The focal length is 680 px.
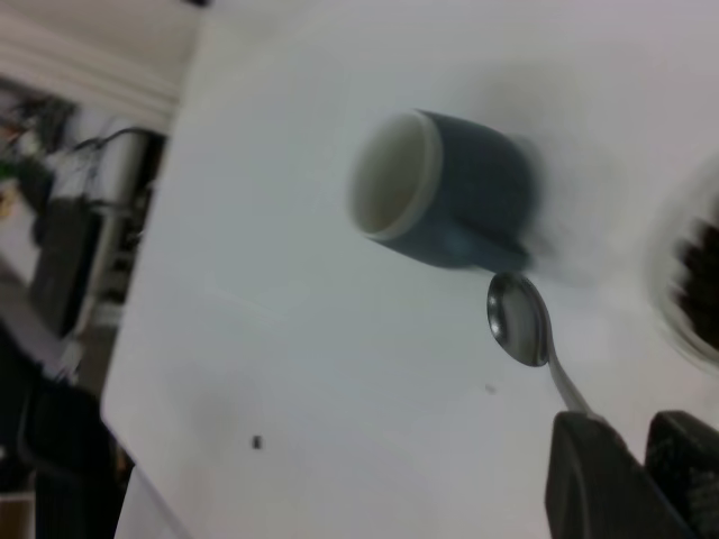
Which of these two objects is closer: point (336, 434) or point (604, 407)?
point (604, 407)

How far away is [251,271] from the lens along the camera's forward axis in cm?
70.2

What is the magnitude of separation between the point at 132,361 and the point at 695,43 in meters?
0.77

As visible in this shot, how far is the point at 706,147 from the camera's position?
347 millimetres

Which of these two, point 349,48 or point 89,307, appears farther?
point 89,307

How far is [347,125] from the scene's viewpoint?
2.009ft

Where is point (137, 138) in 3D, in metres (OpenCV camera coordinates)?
(-0.441, -0.280, 1.403)

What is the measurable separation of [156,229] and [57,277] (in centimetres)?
67.4

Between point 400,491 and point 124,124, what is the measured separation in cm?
119.0

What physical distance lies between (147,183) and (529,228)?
3.814ft

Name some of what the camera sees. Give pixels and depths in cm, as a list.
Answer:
- spoon (519, 320): 18.8 cm

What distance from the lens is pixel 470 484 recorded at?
42.2 centimetres

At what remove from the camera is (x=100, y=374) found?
261.9 centimetres

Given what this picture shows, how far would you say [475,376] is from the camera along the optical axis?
1.424ft

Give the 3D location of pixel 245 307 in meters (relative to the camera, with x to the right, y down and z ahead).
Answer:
(-0.110, 0.032, 0.696)

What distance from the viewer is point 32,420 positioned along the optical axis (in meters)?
2.16

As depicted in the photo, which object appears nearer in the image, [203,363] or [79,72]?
[203,363]

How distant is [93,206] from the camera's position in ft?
4.82
